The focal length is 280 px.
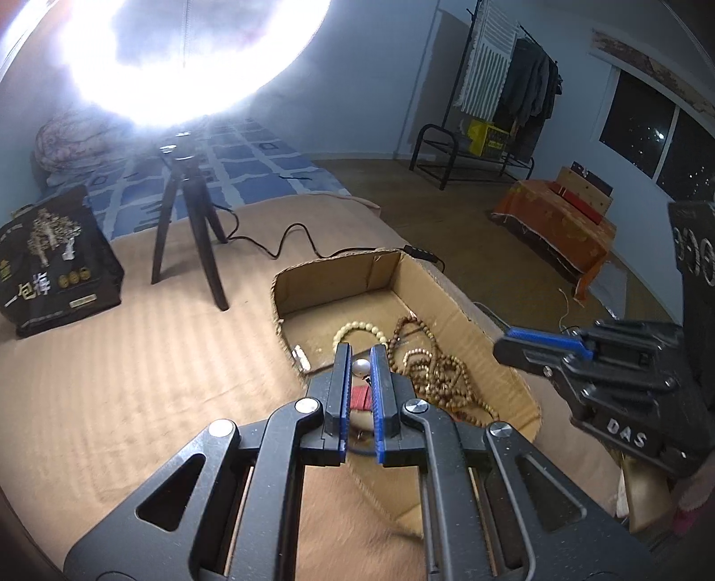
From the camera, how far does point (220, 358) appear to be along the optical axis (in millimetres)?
247

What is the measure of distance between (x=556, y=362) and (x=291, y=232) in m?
0.399

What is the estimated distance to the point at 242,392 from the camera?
0.745 feet

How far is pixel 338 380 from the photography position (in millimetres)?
92

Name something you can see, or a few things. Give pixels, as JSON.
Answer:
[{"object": "small white pearl bead", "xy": [361, 368]}]

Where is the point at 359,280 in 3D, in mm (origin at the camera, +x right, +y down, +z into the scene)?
(1, -1, 332)

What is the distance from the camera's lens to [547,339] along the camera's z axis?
0.125 metres

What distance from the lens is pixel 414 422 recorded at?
0.239 ft

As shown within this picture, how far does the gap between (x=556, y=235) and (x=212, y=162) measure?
157.8 cm

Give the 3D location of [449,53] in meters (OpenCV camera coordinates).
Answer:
(0.706, -1.761, 1.493)

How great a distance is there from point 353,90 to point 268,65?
64.02 inches

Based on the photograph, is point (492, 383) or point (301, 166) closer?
point (492, 383)

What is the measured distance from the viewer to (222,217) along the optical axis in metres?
0.428

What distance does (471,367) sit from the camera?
26.8 centimetres

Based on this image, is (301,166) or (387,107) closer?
(301,166)

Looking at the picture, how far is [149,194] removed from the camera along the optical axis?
0.480 metres

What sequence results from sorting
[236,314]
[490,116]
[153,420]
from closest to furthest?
1. [153,420]
2. [236,314]
3. [490,116]

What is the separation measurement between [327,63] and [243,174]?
121.2cm
